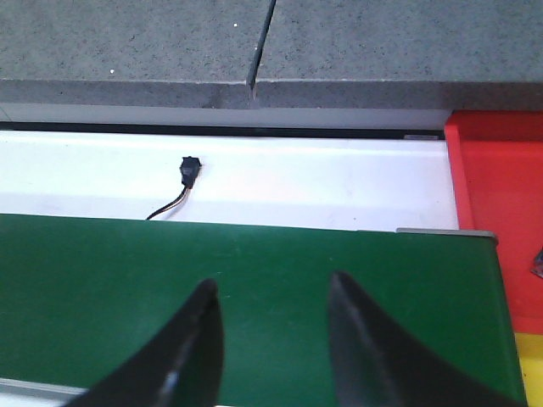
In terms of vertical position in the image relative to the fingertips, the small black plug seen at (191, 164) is further up.
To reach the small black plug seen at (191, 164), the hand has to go left.
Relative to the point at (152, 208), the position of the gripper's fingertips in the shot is lower.
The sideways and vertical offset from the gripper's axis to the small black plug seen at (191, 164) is 9.9 cm left and 7.3 cm down.
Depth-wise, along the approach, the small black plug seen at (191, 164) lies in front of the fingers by 38.5 cm.
